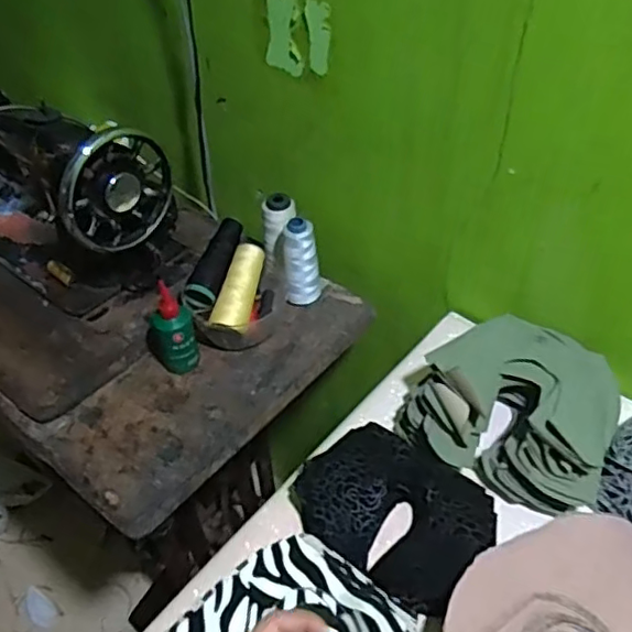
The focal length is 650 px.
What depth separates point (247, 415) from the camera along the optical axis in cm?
69.8

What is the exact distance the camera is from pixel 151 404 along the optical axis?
0.697 metres

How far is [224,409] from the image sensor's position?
2.301 ft

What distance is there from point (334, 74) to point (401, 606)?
52.5 centimetres

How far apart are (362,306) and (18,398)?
405 mm

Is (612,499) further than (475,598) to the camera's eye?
Yes

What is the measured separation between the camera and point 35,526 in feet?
4.340

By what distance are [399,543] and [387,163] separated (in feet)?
1.308

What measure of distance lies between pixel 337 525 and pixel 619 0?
467 millimetres

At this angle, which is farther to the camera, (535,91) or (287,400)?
(287,400)

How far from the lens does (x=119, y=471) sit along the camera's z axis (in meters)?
0.644

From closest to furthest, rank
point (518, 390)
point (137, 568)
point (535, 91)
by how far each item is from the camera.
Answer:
1. point (535, 91)
2. point (518, 390)
3. point (137, 568)

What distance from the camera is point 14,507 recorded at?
1.322 m

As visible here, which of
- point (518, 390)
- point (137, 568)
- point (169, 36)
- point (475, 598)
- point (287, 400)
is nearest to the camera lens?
point (475, 598)

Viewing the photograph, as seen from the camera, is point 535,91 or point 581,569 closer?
point 581,569

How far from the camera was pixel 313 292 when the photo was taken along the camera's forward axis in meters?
0.792

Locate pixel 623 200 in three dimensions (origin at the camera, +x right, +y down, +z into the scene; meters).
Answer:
(0.266, -0.100, 0.560)

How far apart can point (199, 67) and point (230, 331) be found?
1.108ft

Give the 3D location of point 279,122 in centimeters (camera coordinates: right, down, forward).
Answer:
(-4.5, -23.7, 79.2)

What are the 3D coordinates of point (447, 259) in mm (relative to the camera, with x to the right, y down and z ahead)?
(151, -65, 740)

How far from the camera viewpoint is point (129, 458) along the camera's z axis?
0.655 meters

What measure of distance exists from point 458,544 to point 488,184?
344 millimetres

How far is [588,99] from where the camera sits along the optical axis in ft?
1.755
